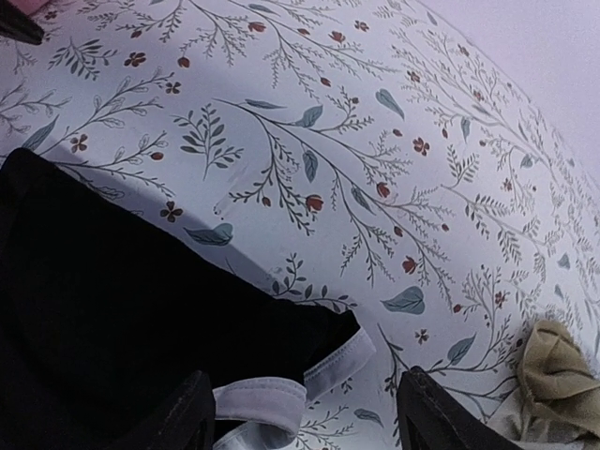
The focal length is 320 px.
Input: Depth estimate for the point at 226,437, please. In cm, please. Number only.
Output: 13.6
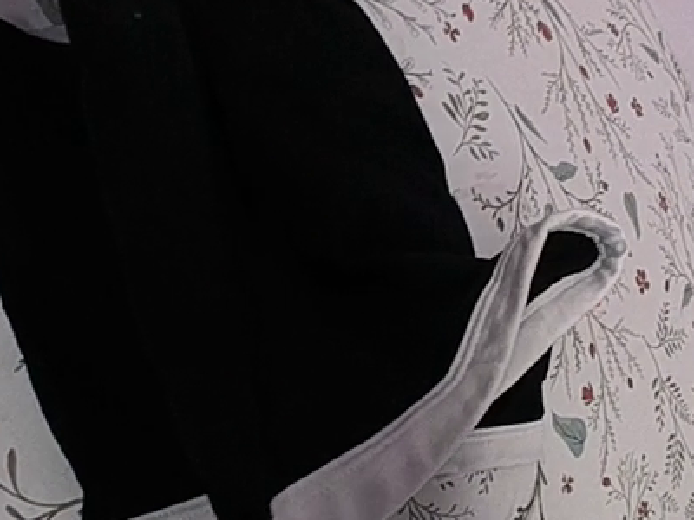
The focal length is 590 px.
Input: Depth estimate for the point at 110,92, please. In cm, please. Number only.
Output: 17.8
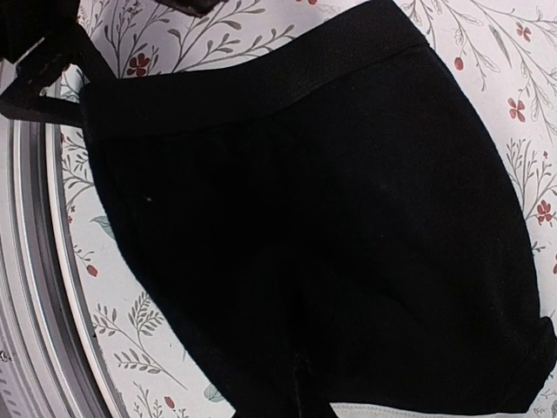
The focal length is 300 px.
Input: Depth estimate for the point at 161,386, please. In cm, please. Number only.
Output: 13.7
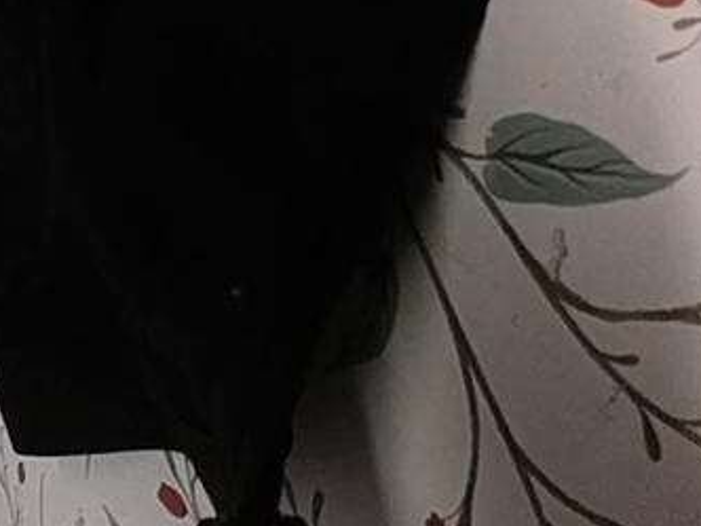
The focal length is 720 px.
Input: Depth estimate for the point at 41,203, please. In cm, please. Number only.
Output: 17.9
